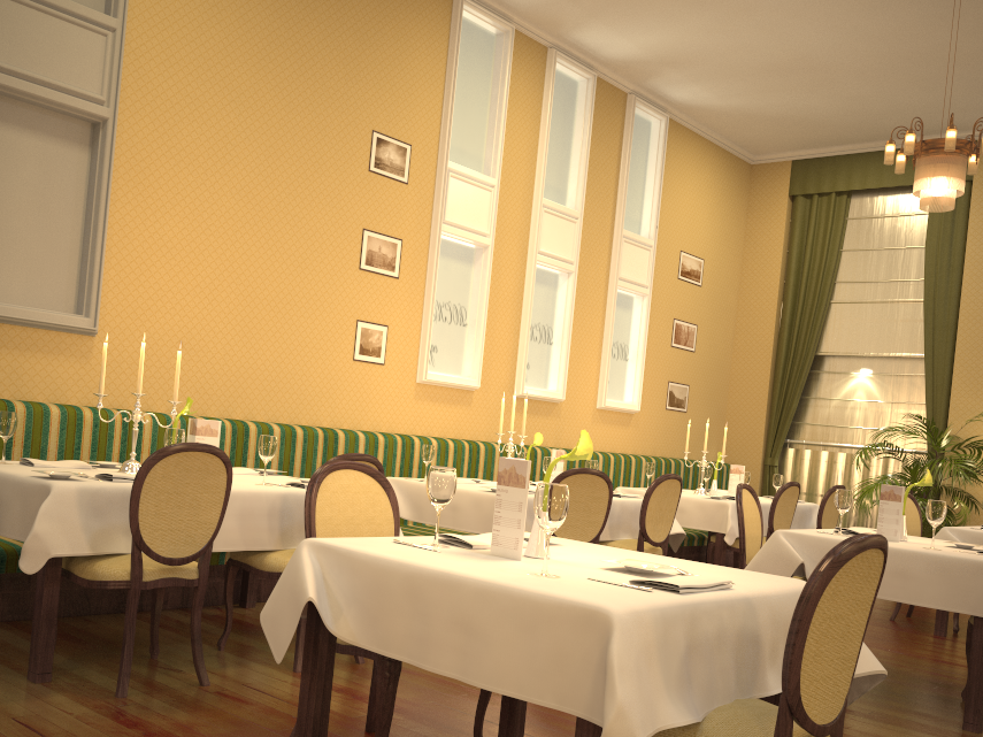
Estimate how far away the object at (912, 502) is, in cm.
512.8
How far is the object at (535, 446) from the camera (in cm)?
673.4
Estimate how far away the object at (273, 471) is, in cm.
553.8
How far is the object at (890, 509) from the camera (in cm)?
510.6
